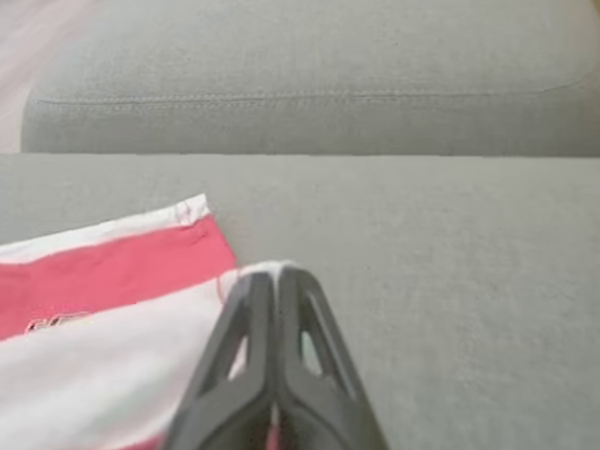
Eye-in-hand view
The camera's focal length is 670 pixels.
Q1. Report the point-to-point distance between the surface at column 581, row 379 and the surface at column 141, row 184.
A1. 0.268 m

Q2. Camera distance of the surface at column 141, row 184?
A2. 0.405 m

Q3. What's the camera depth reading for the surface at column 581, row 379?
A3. 0.247 m

